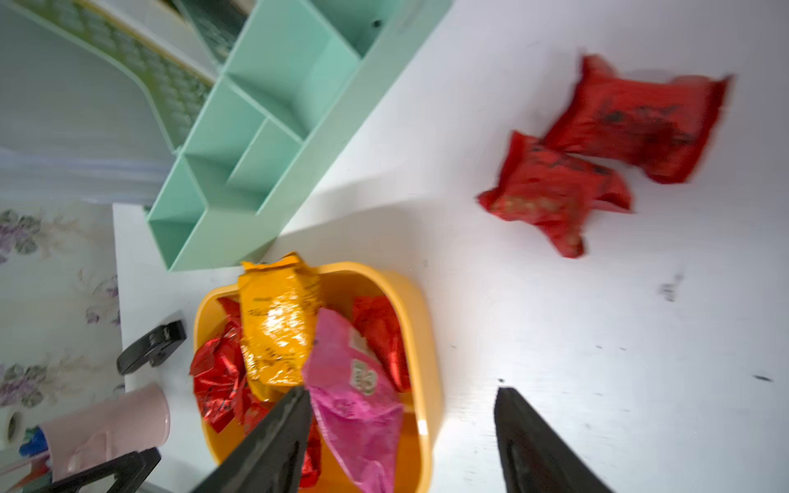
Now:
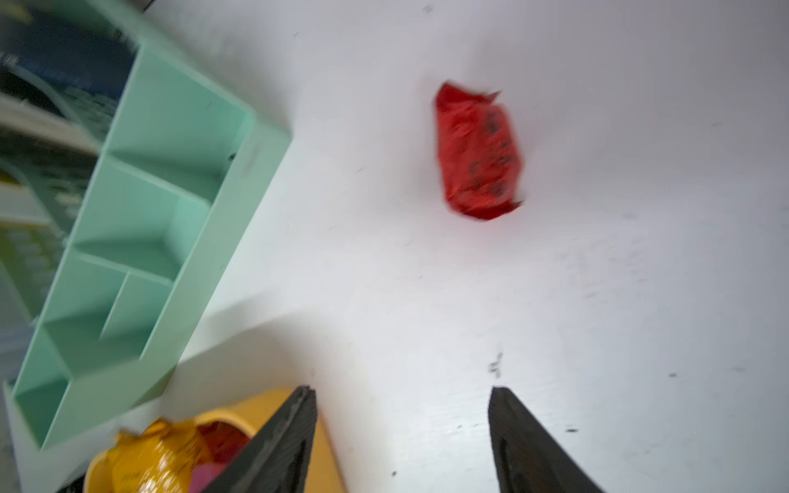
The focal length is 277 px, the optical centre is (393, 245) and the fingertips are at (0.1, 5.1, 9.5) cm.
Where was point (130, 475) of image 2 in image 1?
[261, 299]
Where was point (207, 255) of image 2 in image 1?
[339, 120]
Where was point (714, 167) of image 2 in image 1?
out of view
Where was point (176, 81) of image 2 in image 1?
out of view
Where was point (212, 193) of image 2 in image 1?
[362, 48]
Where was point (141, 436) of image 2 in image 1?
[272, 266]
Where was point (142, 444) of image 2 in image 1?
[273, 273]
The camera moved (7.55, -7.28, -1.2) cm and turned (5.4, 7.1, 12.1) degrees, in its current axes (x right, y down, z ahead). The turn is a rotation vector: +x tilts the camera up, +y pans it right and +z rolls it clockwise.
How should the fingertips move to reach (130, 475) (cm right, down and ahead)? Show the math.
In image 1: (261, 299)
Lens distortion: small, but non-square pixels can throw off triangulation
Depth ≈ 18.9 cm
Right of the camera ≈ -18.0 cm
Down from the camera ≈ 14.7 cm
Offset = (right, down, depth) - fingertips = (-18.0, 14.7, 18.9) - (0.1, 5.1, 9.5) = (-18.1, 9.6, 9.4) cm
Between the fingers? no
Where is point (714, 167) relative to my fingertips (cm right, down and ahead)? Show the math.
In image 1: out of view, so can't triangulate
Depth ≈ 16.1 cm
Right of the camera ≈ 18.7 cm
Down from the camera ≈ -4.3 cm
Offset = (right, down, depth) - fingertips = (18.7, -4.3, 16.1) - (0.1, 5.1, 9.5) = (18.6, -9.4, 6.6) cm
Between the fingers? no
